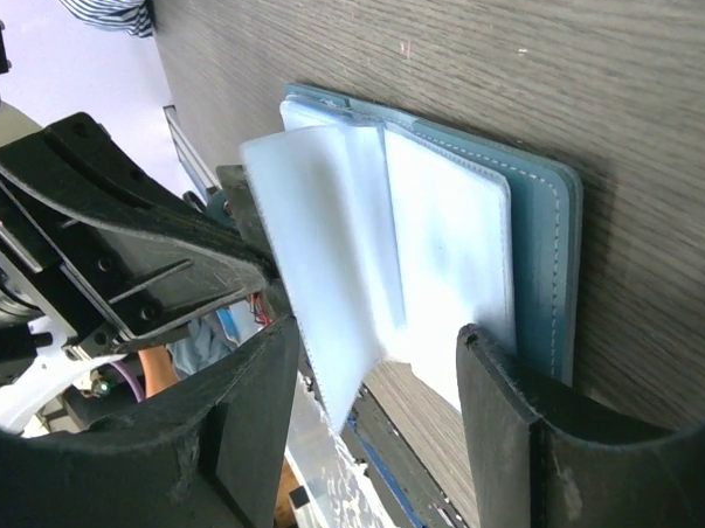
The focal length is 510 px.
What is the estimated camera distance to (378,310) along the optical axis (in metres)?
0.188

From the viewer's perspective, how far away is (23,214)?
0.728ft

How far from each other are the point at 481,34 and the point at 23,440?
4.25 inches

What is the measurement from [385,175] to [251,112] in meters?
0.170

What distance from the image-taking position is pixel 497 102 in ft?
0.366

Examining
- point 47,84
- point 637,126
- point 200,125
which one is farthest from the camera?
point 47,84

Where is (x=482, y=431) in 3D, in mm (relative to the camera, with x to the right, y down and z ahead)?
(28, 36, 106)

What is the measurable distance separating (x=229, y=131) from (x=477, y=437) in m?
0.318

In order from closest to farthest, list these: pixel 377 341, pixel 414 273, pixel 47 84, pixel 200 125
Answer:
pixel 414 273 < pixel 377 341 < pixel 200 125 < pixel 47 84

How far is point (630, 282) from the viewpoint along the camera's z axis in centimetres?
9.5

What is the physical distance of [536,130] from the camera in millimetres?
104

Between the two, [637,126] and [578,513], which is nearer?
[578,513]

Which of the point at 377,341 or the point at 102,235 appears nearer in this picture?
the point at 377,341

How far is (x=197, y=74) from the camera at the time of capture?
40.4 centimetres

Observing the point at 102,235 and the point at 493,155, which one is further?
the point at 102,235

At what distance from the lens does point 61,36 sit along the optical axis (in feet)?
1.806

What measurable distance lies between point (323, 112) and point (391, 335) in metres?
0.086

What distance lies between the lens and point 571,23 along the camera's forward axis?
88 millimetres

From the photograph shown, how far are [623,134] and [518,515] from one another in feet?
0.219

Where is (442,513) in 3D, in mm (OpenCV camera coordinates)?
(45, 125, 249)

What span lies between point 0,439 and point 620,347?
105 mm

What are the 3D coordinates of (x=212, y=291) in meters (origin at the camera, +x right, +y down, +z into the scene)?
(-0.063, 0.012, 0.232)

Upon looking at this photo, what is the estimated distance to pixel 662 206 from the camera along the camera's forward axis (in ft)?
0.274
